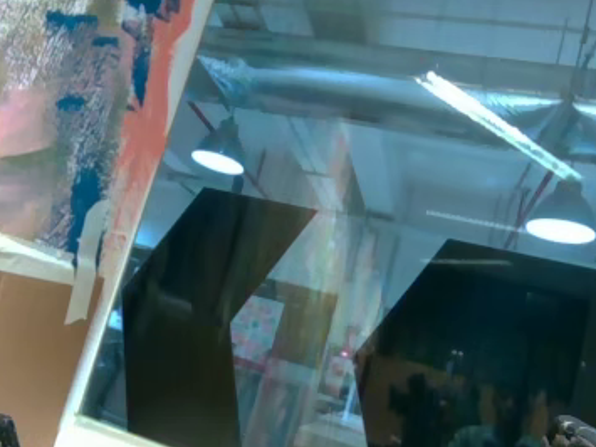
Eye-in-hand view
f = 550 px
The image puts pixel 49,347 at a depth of 76.4 cm.
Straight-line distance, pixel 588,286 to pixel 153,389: 66.2 cm.
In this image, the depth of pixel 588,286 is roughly 75.9 cm.
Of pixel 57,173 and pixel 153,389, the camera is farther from pixel 153,389.
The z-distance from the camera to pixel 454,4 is 88.2 cm.
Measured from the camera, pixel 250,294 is 85.0 cm away.
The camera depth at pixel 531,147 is 81.1 cm.
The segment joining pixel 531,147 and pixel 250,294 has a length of 47.0 cm.
